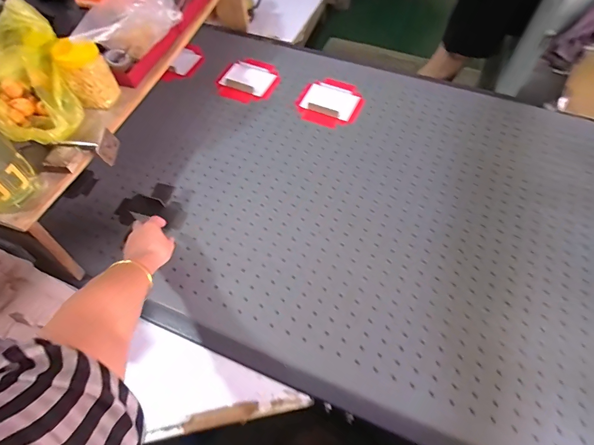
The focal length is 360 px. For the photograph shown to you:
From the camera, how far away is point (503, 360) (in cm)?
60.6

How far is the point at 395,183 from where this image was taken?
80.9 centimetres

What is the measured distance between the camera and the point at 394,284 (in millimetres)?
680

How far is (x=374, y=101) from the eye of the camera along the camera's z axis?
3.087 ft

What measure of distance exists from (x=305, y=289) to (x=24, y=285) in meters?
0.464

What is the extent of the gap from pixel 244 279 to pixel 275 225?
13.3cm

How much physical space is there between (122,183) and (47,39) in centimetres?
31.6

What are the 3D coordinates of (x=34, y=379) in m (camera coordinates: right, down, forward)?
(-0.160, 0.096, 0.222)

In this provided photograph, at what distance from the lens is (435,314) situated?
25.59 inches

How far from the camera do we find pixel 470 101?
3.011 feet

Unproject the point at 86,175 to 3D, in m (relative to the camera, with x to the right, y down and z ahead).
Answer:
(-0.485, -0.108, 0.839)

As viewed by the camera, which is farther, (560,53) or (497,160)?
(560,53)

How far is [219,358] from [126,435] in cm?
41.4

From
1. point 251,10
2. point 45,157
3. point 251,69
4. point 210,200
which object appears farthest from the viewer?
point 251,10

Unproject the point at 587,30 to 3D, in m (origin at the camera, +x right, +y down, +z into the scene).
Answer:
(0.721, -0.477, 0.903)

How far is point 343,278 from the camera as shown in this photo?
2.260 feet

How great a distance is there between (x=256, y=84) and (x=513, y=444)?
945 millimetres

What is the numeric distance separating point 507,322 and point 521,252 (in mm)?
156

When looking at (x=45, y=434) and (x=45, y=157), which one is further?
(x=45, y=157)

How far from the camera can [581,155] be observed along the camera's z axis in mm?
851

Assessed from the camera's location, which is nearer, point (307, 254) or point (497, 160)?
point (307, 254)

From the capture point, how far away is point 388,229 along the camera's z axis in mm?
740

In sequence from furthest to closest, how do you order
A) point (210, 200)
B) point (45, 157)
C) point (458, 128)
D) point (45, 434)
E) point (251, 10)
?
point (251, 10)
point (458, 128)
point (210, 200)
point (45, 157)
point (45, 434)
